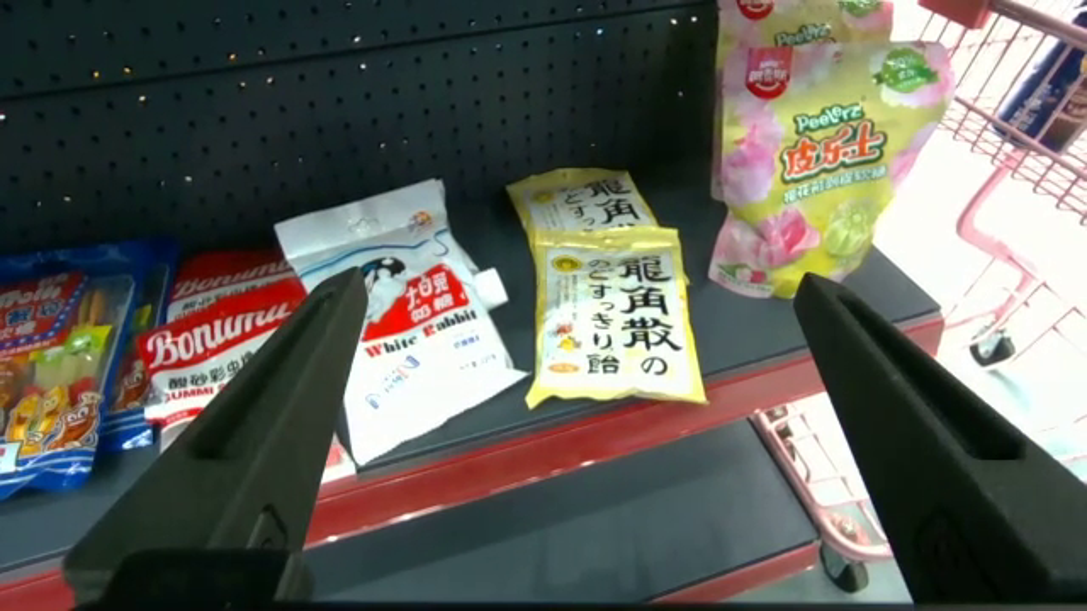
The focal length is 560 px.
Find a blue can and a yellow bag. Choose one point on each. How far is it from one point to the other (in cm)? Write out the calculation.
Blue can: at (1028, 111), depth ≈ 48.2 cm
Yellow bag: at (617, 353), depth ≈ 42.8 cm
Difference in the image plane ≈ 42.0 cm
Depth difference = 48.2 − 42.8 = 5.4 cm
Total distance = √(difference in the image plane² + depth difference²) = √(42.0² + 5.4²) = 42.3 cm
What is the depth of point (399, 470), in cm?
39.7
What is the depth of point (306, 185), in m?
0.53
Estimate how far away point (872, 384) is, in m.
0.10
